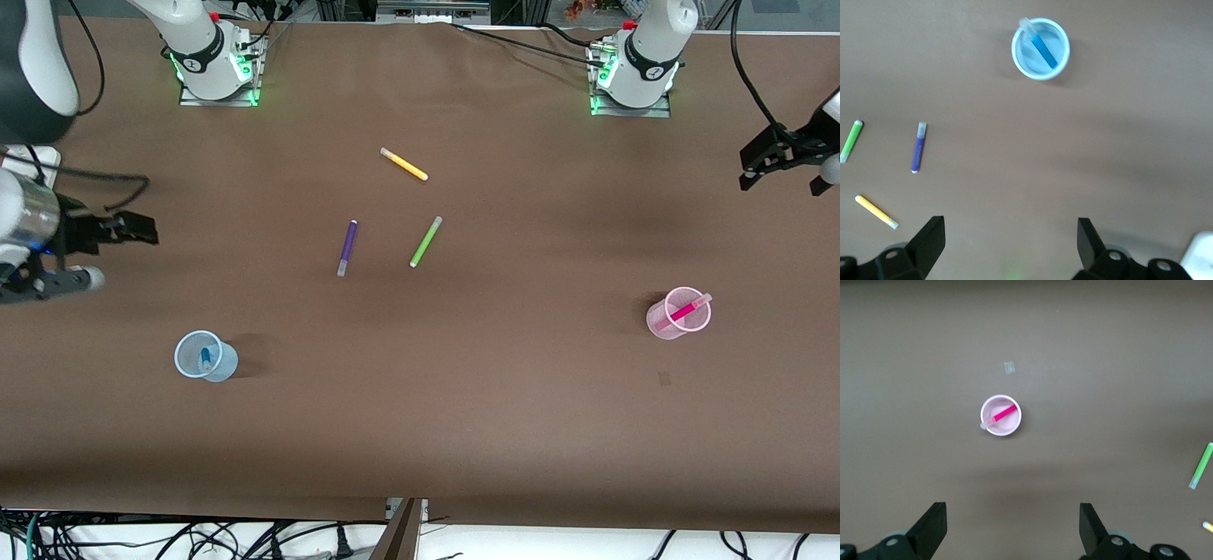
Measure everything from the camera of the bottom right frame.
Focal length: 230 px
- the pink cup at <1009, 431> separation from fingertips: 15 inches
